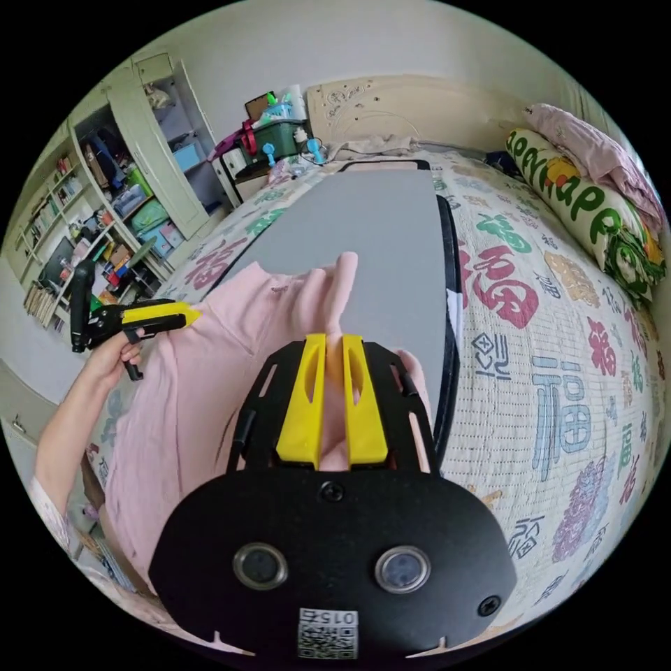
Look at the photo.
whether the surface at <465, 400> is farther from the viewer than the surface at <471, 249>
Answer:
no
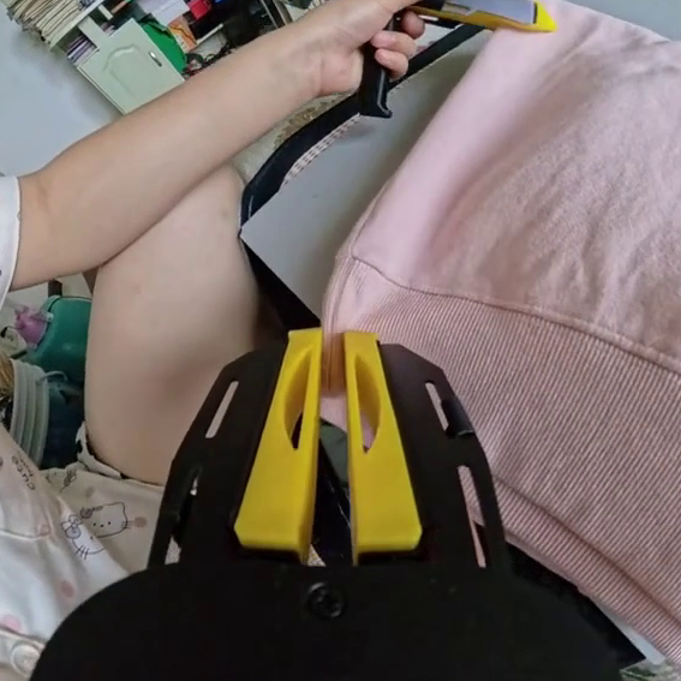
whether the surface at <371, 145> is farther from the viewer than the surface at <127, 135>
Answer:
yes
